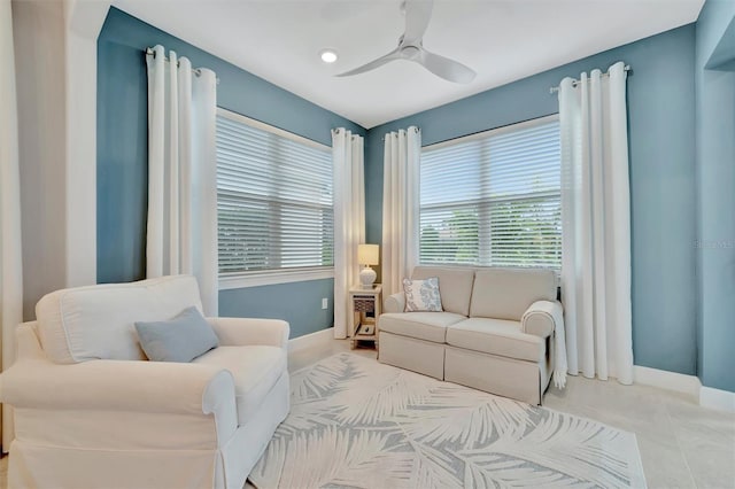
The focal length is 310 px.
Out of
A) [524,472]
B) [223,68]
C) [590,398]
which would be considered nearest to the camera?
[524,472]

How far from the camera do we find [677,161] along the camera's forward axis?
7.77ft

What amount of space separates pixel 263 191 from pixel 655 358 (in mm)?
3630

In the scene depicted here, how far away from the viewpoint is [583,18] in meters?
2.23

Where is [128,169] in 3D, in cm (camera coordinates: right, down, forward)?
(-167, -52, 219)

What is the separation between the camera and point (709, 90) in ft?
6.97

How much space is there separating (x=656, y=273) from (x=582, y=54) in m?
1.91

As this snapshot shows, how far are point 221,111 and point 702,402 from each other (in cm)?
424

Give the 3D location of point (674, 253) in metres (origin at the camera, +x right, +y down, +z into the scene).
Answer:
(2.33, 0.07, 2.38)

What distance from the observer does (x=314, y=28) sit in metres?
2.30

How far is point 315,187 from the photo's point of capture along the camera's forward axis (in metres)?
3.64

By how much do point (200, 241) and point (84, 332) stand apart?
1.16 metres

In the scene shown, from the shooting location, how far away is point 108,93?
212 centimetres

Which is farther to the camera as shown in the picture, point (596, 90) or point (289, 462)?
point (596, 90)

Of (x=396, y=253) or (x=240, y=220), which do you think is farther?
(x=396, y=253)

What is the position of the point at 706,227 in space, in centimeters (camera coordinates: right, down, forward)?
(230, -11, 213)

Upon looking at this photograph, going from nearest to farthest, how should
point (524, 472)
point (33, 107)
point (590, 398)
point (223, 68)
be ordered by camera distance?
point (524, 472), point (33, 107), point (590, 398), point (223, 68)

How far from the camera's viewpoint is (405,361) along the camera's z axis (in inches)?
111

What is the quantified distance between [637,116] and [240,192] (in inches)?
134

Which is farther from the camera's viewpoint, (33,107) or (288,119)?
(288,119)

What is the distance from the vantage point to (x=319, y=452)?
66.1 inches

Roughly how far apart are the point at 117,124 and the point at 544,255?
11.9 ft

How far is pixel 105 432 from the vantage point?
1.29 meters
